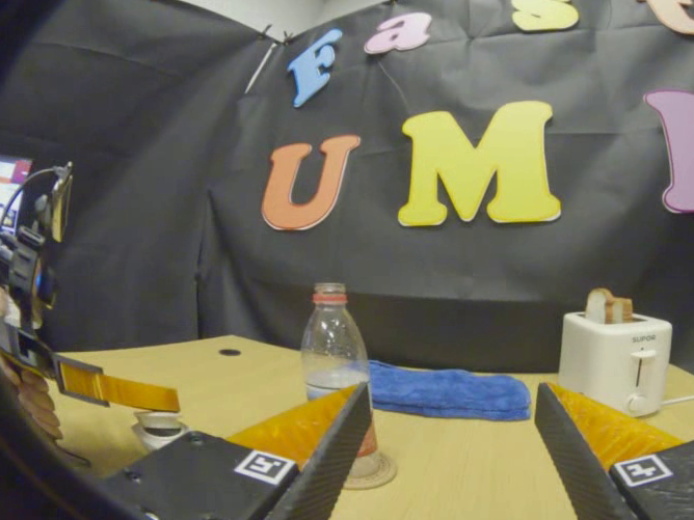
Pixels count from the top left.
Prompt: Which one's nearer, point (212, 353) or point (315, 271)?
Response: Pretty sure it's point (212, 353).

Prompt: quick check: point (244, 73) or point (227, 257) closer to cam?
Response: Point (227, 257).

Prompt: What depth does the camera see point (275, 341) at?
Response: Close to 1030 millimeters.

